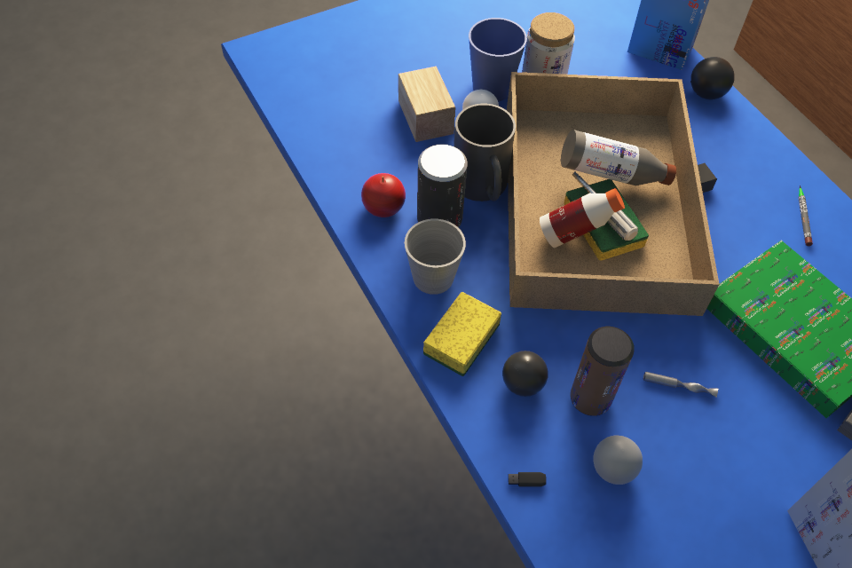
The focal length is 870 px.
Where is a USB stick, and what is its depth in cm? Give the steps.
Location: (528, 479)
Edge pixels: (508, 479), (546, 479)
Size in the image = 546 - 508 = 38 px
Physical size ≈ 4.4 cm
Depth = focal length * physical size / size in the image = 870 * 4.4 / 38 = 100.7 cm
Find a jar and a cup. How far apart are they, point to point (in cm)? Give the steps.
Jar: pixel (548, 44), depth ≈ 131.1 cm
Cup: pixel (496, 43), depth ≈ 137.6 cm
Offset in the image plane ≈ 7.7 cm
Depth offset = 137.6 - 131.1 = 6.5 cm
Straight-line distance = sqrt(offset in the image plane^2 + depth offset^2) = sqrt(7.7^2 + 6.5^2) = 10.1 cm
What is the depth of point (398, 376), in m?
2.058
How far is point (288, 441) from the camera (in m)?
1.958
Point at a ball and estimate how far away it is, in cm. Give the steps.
Location: (712, 78)
Edge pixels: (690, 78), (733, 78)
Size in the image = 733 - 690 = 43 px
Physical size ≈ 6.4 cm
Depth = focal length * physical size / size in the image = 870 * 6.4 / 43 = 129.5 cm
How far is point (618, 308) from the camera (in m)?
1.159
